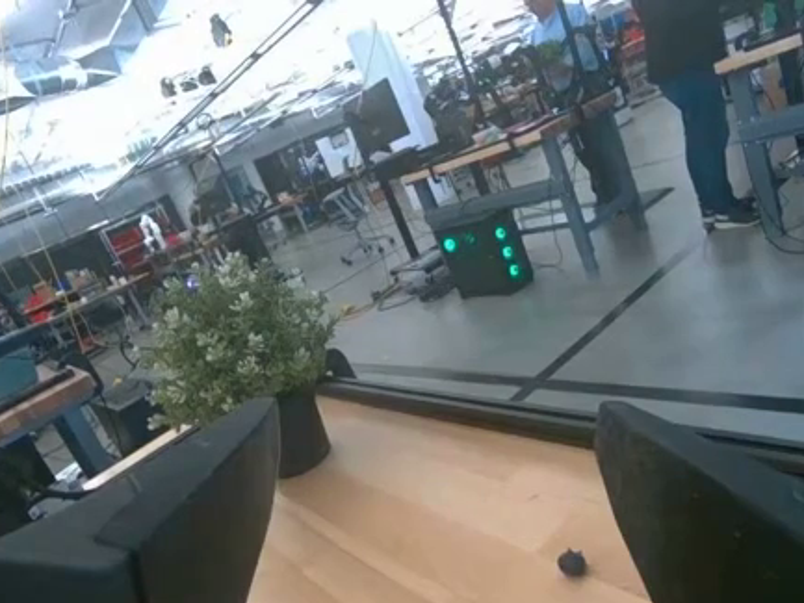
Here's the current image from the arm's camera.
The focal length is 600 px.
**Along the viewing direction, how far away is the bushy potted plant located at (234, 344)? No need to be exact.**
About 52 centimeters

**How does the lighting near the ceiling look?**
It is very bright and washed out near the ceiling.

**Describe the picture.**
A gripper's two dark fingers reach over a light wooden table holding a potted plant and a small dark object, with a busy workshop and people standing in the background.

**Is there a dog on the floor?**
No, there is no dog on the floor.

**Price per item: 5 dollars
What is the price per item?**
The price is 5 dollars per item.

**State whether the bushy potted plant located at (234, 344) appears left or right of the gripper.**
Left

